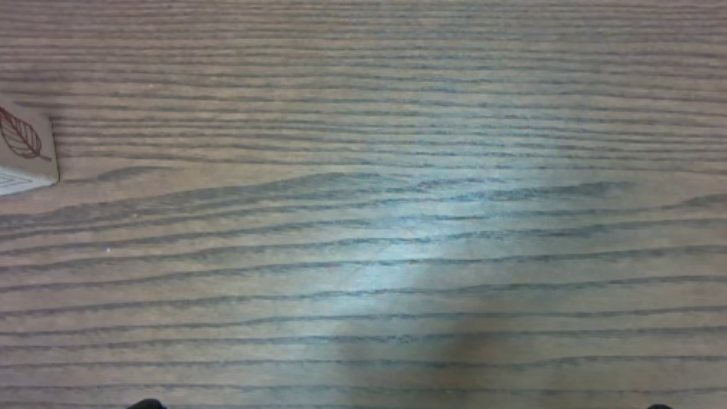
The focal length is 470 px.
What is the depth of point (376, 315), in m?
0.184
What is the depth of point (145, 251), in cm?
19.2
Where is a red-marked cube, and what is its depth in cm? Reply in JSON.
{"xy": [2, 141], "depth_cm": 17.3}
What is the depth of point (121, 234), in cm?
19.3
